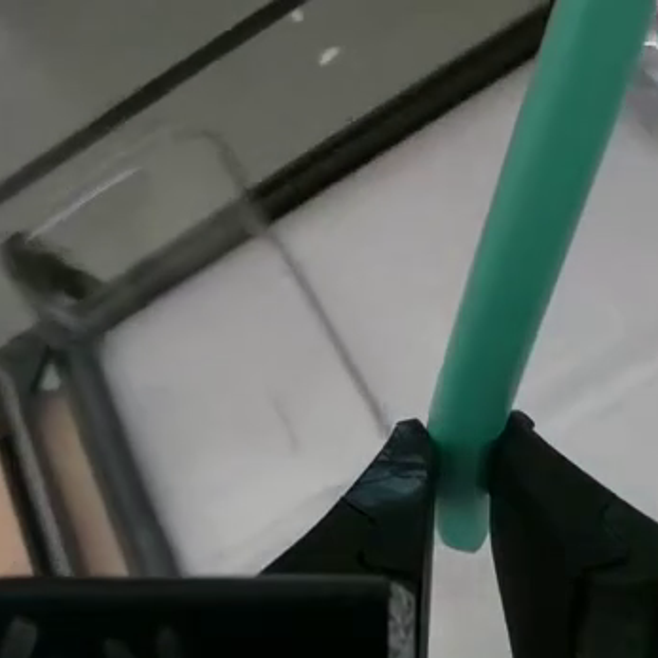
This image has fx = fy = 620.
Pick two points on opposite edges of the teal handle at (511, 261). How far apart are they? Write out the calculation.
Physical size ≈ 1.1 cm
Edge pixels: (477, 250), (558, 276)
Size in pixels = √((558 - 477)² + (276 - 250)²) = 85 px
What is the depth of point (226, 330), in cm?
39.7
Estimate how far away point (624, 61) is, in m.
0.062
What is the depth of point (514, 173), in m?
0.071
